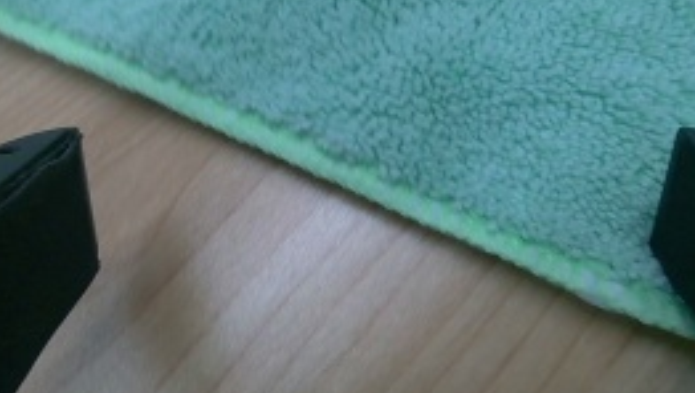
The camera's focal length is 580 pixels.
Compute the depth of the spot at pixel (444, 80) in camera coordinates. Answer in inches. 3.9
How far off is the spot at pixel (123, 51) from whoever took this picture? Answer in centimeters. 11.8
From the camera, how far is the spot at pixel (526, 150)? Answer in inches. 3.7
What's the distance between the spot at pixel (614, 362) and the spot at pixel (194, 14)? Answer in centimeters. 10.3
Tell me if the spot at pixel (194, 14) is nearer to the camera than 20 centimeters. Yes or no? yes
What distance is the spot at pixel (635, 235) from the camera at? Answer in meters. 0.089
